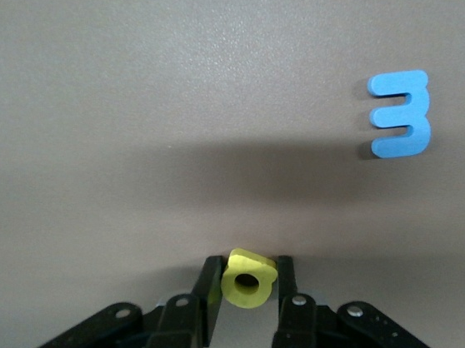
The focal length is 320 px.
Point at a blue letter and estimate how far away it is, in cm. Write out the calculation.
Location: (409, 84)
Endpoints: (370, 115), (426, 112)
Apparent span = √((426 − 370)² + (115 − 112)²) = 56 px
Actual span ≈ 2.3 cm
Distance = focal length × actual span ÷ apparent span = 320 × 2.3 ÷ 56 = 13.1 cm
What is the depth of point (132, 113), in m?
0.145
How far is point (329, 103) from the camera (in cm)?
14.4
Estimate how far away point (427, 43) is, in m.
0.140
